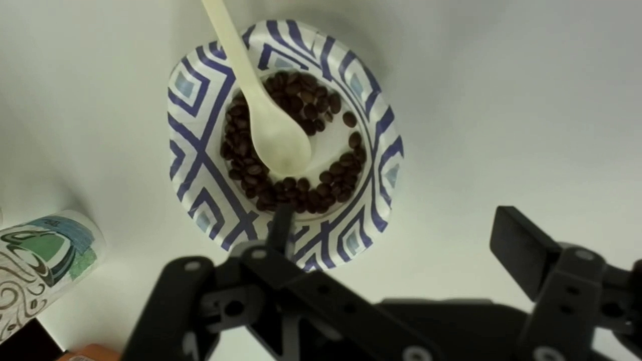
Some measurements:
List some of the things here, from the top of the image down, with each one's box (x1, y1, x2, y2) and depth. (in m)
1. white plastic spoon: [202, 0, 311, 176], 0.232 m
2. patterned paper bowl: [168, 20, 403, 270], 0.219 m
3. brown coffee bean: [285, 82, 302, 96], 0.224 m
4. brown coffee bean: [300, 90, 316, 104], 0.226 m
5. brown coffee bean: [328, 93, 342, 114], 0.221 m
6. brown coffee bean: [290, 96, 304, 113], 0.230 m
7. brown coffee bean: [316, 97, 329, 113], 0.224 m
8. brown coffee bean: [303, 104, 318, 120], 0.228 m
9. brown coffee bean: [343, 112, 357, 128], 0.222 m
10. brown coffee bean: [354, 147, 367, 164], 0.227 m
11. brown coffee bean: [329, 162, 345, 175], 0.235 m
12. brown coffee bean: [282, 177, 296, 191], 0.249 m
13. brown coffee bean: [297, 178, 310, 192], 0.246 m
14. brown coffee bean: [316, 183, 332, 197], 0.243 m

